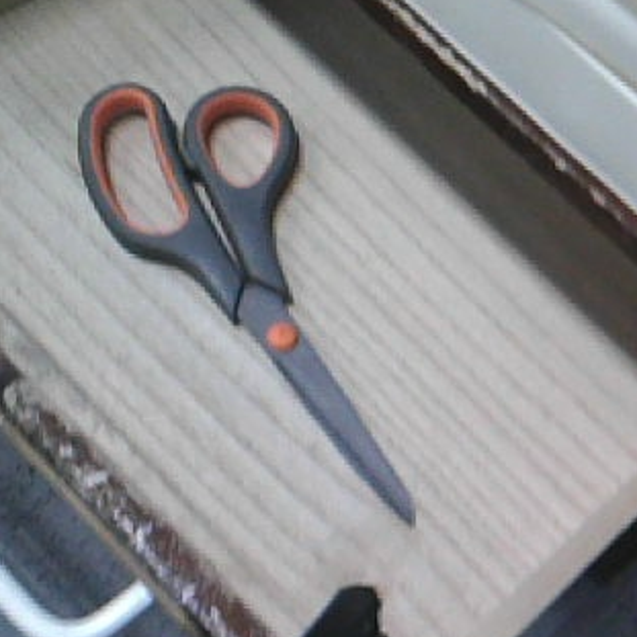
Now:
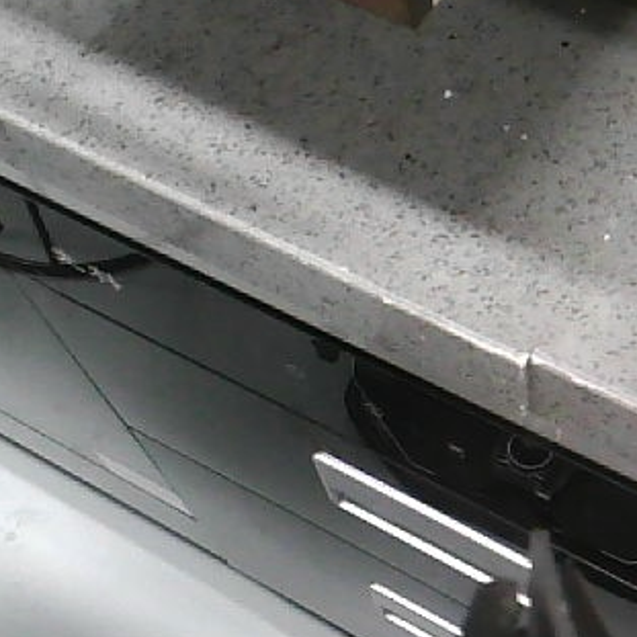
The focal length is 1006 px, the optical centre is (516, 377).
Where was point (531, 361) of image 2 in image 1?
out of view
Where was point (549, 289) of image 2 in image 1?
out of view
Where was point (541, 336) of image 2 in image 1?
out of view
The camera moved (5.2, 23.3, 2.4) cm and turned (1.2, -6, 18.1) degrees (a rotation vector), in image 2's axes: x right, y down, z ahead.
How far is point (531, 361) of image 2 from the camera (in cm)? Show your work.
Same point in image 1: out of view, so can't triangulate
Estimated depth ≈ 34.2 cm
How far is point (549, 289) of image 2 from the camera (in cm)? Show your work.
Same point in image 1: out of view, so can't triangulate
Estimated depth ≈ 35.4 cm
